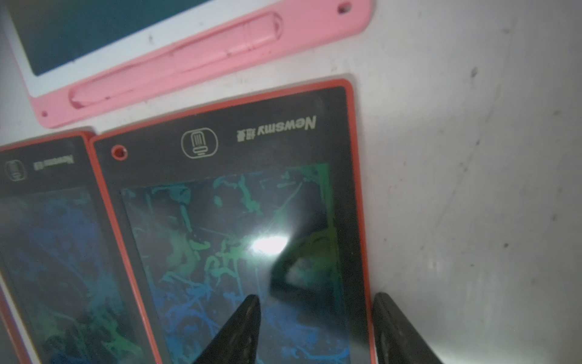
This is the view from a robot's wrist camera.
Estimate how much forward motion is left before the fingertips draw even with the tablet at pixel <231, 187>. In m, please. 0.020m
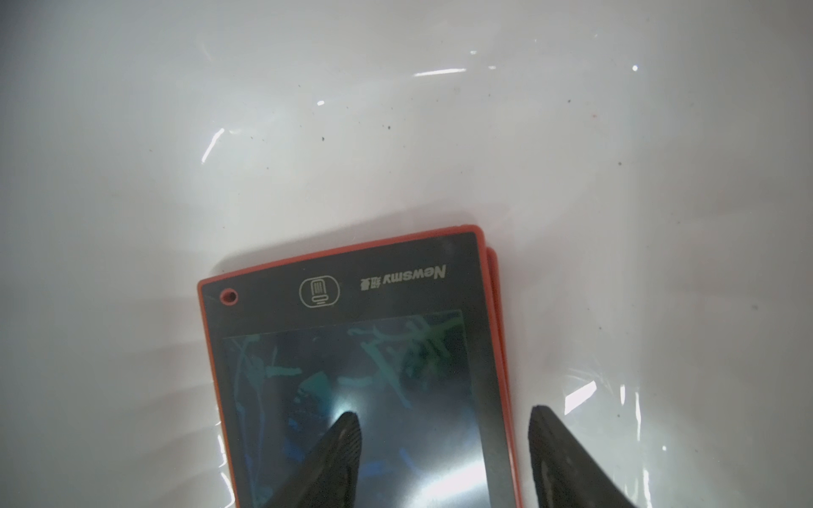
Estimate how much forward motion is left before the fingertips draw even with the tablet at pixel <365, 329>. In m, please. 0.028m
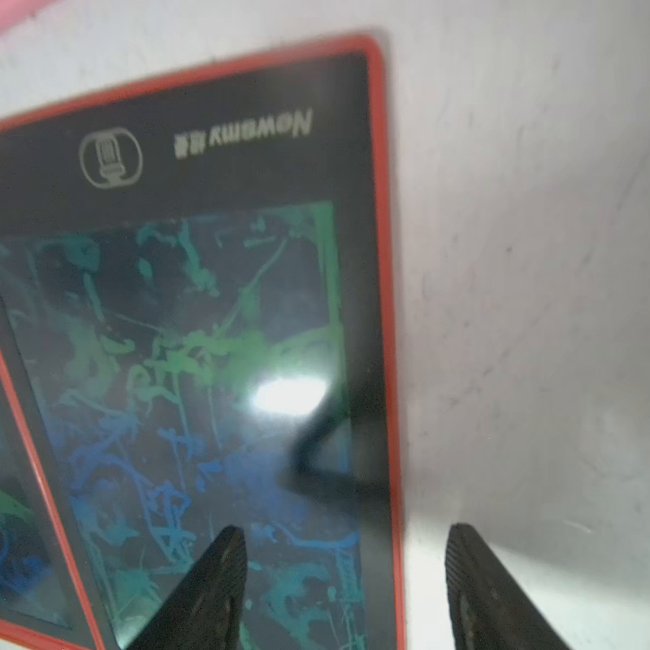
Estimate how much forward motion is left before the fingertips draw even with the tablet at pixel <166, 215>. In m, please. 0.035m
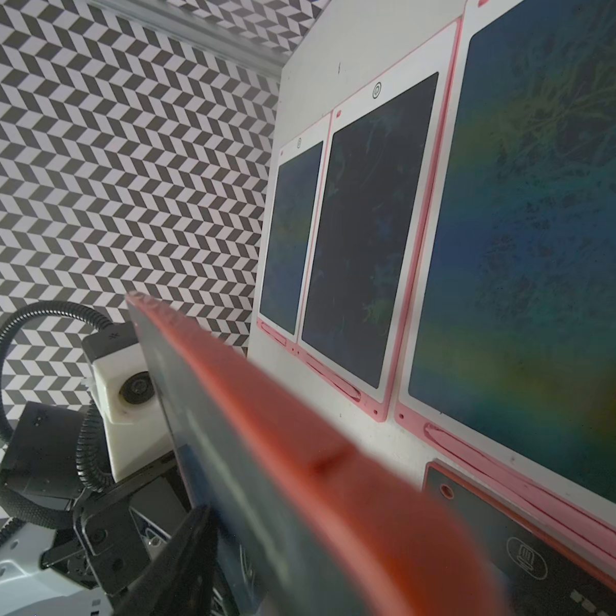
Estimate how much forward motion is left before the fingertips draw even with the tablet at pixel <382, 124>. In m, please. 0.282m
